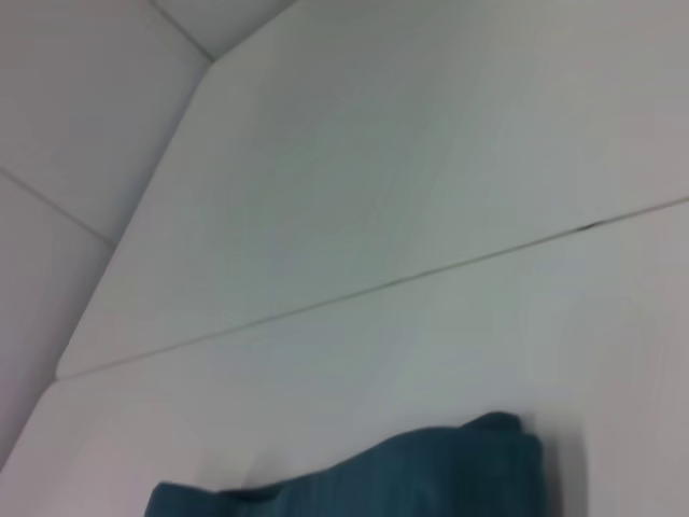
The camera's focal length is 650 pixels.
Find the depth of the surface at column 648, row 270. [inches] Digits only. 12.8
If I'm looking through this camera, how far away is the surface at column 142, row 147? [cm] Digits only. 102.5
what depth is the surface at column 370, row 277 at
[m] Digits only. 0.480
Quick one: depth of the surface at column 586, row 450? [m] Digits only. 0.296
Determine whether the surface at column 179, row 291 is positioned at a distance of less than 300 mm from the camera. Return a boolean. false
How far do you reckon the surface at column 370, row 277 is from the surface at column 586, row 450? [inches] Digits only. 8.6
